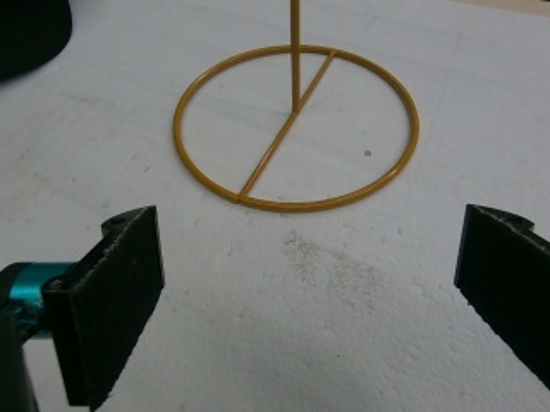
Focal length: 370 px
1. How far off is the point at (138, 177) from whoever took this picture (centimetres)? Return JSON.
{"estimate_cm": 22.2}
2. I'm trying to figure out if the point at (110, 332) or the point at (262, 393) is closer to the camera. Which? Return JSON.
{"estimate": "point at (110, 332)"}
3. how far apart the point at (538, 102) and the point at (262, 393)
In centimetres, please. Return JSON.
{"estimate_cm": 25.1}
